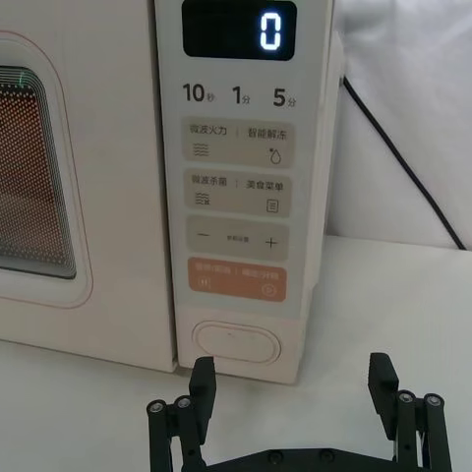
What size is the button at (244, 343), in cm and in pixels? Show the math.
Actual size ~ 5.6 cm
Endpoints: (193, 336), (280, 348)
Size in the image = sqrt((280 - 193)**2 + (348 - 336)**2) = 88 px
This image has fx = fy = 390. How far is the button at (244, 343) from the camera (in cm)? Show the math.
Depth = focal length * actual size / size in the image = 390 * 5.6 / 88 = 24.8 cm
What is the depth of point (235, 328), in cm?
23.7
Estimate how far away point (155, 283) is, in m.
0.235
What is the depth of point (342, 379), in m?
0.277
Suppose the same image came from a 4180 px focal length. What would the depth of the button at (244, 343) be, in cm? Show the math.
Depth = focal length * actual size / size in the image = 4180 * 5.6 / 88 = 266.0 cm
